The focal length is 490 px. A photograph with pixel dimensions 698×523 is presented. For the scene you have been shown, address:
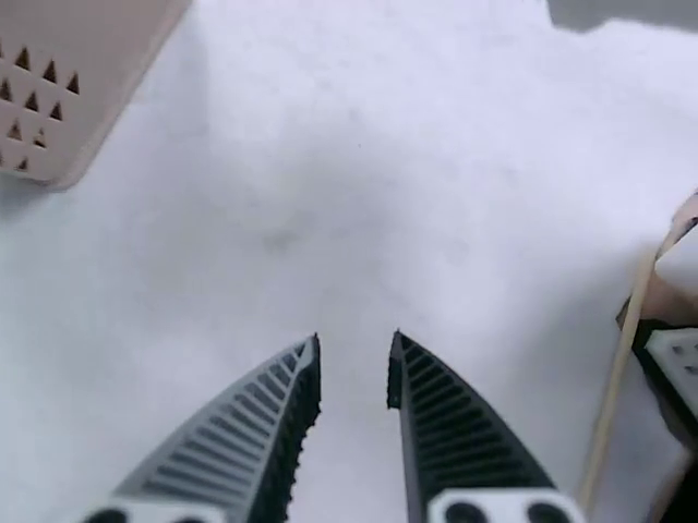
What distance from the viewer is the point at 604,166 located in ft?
0.786

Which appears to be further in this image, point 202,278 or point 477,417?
point 202,278

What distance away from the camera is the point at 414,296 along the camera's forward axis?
0.253m

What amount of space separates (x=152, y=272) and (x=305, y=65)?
0.141m

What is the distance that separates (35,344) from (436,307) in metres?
0.232

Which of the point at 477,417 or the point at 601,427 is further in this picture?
the point at 601,427

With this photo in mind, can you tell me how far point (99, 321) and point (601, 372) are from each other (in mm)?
267

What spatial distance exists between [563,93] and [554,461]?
0.180 metres

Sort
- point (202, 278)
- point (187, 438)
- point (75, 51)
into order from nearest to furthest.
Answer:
point (187, 438) < point (75, 51) < point (202, 278)

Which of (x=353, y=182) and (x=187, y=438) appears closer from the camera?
(x=187, y=438)

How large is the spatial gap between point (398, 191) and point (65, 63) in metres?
0.169

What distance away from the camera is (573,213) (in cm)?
24.1

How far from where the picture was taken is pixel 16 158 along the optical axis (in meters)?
0.240

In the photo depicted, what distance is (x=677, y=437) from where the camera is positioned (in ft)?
0.763

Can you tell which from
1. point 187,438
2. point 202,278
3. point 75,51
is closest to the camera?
point 187,438

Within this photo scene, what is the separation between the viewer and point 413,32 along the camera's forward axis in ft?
0.833

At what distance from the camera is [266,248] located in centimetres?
26.5

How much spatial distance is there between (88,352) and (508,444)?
0.859ft

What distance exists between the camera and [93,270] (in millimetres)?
282

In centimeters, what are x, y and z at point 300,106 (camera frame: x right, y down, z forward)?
(-2.7, -8.3, 26.3)

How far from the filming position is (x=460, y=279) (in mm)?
249

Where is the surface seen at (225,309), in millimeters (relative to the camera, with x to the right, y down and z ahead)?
(-68, 26, 269)

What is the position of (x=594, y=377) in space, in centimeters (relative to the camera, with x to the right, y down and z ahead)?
(11.8, 5.6, 23.9)
